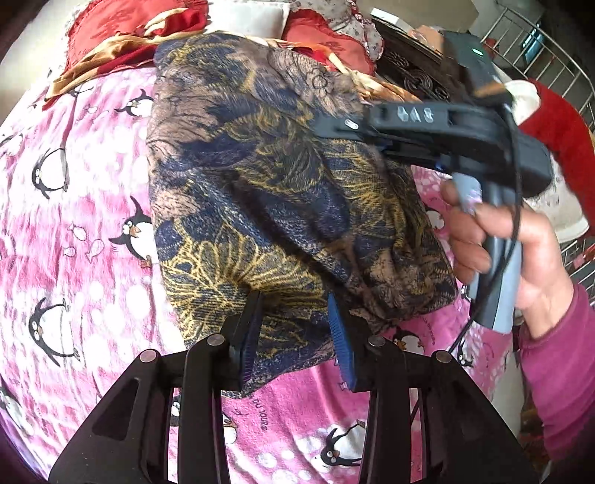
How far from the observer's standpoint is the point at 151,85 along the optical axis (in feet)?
0.560

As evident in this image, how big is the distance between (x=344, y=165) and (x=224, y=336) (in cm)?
12.1

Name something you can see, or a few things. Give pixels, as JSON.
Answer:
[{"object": "pink penguin blanket", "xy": [74, 223]}, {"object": "garment", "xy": [283, 194]}]

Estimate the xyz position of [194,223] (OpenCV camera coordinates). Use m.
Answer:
(-0.050, -0.010, 0.108)

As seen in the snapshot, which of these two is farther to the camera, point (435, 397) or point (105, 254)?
point (105, 254)

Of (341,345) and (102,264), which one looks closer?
(341,345)

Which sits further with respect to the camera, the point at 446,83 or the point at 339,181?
the point at 446,83

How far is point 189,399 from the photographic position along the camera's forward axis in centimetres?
4.8

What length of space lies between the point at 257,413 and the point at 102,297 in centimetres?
14.1

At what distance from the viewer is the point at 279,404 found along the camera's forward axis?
0.444 feet

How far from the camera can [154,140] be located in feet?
0.359

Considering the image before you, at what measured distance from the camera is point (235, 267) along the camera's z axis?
0.112 metres

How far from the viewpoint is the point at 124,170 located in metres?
0.144

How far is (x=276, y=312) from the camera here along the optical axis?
118 mm

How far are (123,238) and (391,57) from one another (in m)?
1.365

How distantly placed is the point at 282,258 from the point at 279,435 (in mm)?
133

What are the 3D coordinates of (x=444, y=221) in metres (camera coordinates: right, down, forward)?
(0.229, -0.033, 0.292)

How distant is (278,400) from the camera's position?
13.7 cm
